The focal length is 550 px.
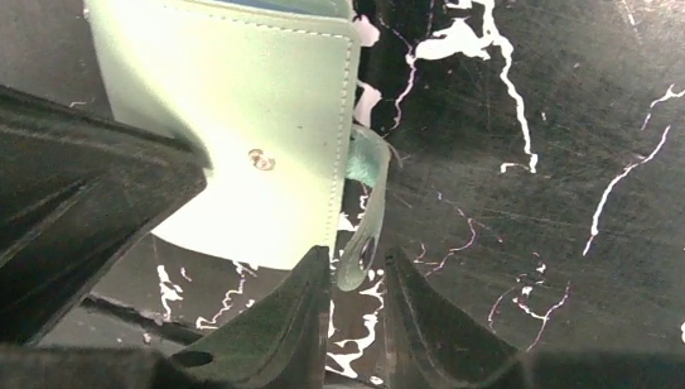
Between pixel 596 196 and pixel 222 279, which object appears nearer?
pixel 596 196

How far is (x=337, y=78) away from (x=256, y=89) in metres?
0.023

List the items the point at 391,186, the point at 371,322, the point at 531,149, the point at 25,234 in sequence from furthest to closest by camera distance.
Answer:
the point at 371,322 > the point at 391,186 > the point at 531,149 > the point at 25,234

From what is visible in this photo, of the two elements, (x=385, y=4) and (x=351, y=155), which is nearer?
(x=385, y=4)

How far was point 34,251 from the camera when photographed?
0.138m

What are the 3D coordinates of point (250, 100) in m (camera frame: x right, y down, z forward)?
(-0.026, -0.027, 0.155)

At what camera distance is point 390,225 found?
193 mm

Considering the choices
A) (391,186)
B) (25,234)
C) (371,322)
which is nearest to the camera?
(25,234)

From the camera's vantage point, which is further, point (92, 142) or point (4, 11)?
point (4, 11)

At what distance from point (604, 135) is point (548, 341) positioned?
10.1 centimetres

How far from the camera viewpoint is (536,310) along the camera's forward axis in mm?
203

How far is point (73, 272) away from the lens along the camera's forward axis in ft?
0.485

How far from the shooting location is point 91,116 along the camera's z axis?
144mm

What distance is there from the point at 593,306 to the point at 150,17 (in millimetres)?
172

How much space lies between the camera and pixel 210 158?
0.575 ft

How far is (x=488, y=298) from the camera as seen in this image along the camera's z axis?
0.206m

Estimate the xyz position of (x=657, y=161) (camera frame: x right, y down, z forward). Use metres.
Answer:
(0.087, -0.009, 0.147)

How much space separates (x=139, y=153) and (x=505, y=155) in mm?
104

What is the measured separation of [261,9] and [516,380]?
125 millimetres

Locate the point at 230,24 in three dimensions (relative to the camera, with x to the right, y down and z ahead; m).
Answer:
(-0.028, -0.043, 0.140)

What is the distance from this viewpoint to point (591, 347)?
8.26 inches

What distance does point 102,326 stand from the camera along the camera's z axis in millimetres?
321

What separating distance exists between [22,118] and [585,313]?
0.611ft
